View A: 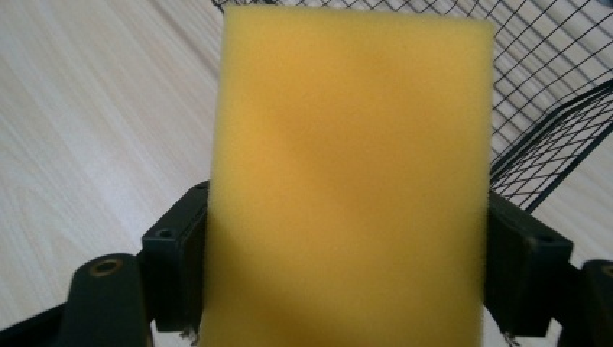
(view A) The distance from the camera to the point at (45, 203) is 0.20 meters.
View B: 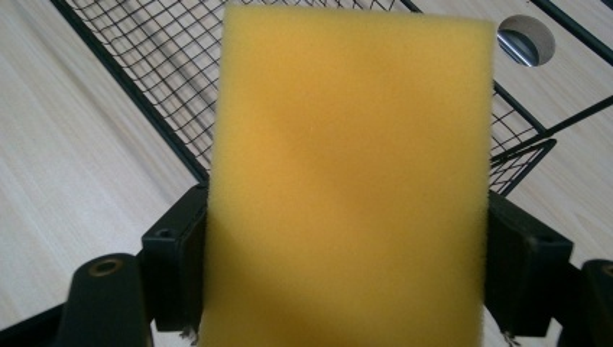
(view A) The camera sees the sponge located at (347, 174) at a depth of 0.07 meters.
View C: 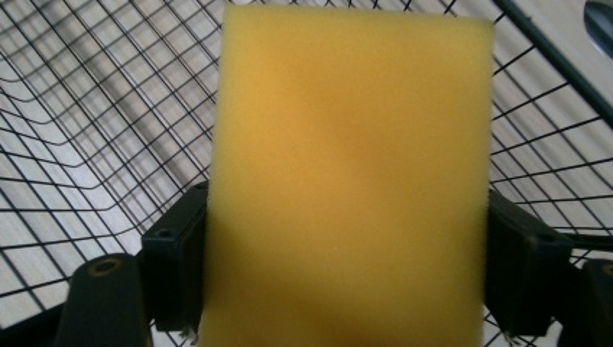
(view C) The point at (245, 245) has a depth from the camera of 0.07 meters.
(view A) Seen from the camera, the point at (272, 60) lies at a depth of 0.07 meters.
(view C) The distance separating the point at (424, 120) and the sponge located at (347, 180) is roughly 0.02 meters.
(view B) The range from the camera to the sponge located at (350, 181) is 0.07 meters.
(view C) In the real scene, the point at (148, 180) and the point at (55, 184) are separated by 0.04 meters, point to point.
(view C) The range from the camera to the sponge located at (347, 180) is 0.07 meters.
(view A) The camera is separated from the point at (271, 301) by 0.07 meters.
